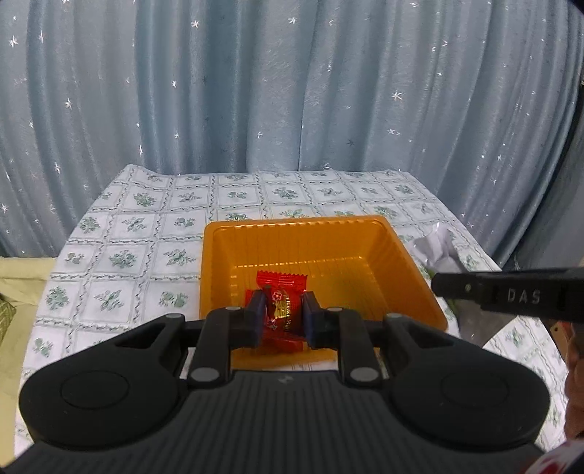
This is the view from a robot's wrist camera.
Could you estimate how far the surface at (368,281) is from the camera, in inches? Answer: Around 15.5 inches.
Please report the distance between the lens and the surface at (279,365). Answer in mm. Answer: Around 228 millimeters.
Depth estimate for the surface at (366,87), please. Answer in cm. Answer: Around 61.1 centimeters.
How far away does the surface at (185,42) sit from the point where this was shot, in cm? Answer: Around 45.5 centimeters.
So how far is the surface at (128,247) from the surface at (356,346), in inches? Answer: Around 17.2 inches.
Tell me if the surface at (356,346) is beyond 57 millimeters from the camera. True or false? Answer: True.
